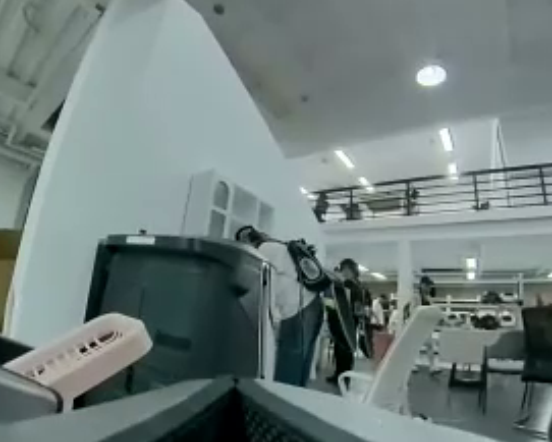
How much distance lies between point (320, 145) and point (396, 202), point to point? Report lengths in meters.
2.40 meters

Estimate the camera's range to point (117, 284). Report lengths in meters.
0.98 meters

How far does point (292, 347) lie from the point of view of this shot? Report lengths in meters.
1.63 meters

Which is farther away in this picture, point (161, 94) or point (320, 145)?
point (320, 145)

